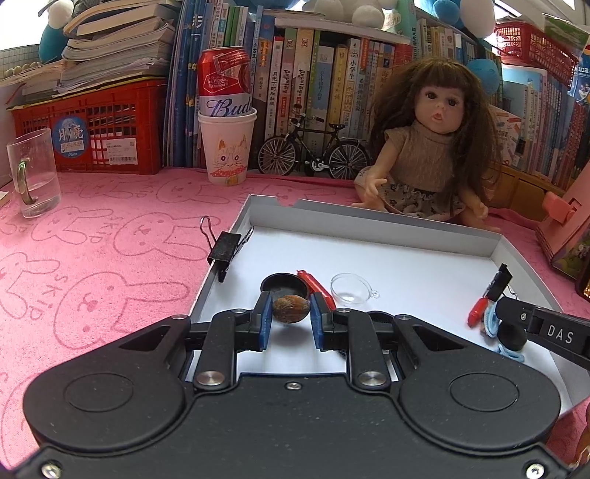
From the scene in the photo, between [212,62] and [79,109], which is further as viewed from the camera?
[79,109]

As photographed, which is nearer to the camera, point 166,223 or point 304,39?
point 166,223

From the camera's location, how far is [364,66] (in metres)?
0.355

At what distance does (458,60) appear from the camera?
13.82 inches

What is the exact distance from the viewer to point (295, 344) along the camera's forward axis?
0.161 meters

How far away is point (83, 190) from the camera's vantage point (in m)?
0.309

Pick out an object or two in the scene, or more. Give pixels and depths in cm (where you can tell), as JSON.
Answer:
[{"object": "white tray", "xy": [376, 225], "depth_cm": 26.5}, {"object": "glass mug", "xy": [33, 173]}, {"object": "brown nut", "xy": [290, 314], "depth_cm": 15.8}, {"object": "red crate", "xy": [89, 136], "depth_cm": 34.4}, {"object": "clear cup", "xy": [350, 294]}, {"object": "can", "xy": [225, 80], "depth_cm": 27.8}]

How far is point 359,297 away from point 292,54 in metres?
0.350

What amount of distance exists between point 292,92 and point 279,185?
14.8 cm

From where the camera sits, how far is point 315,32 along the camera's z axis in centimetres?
32.8

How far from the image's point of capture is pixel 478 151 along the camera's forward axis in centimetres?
28.6

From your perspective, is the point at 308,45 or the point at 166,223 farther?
the point at 308,45

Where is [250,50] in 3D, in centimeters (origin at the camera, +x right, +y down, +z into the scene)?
(-6.3, -26.4, 33.3)

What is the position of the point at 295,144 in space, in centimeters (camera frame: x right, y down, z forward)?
(0.3, -13.1, 39.6)

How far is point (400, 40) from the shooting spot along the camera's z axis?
31.8 centimetres

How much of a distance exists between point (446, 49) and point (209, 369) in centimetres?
53.9

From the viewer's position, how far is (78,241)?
216 mm

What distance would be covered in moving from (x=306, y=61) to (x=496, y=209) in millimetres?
409
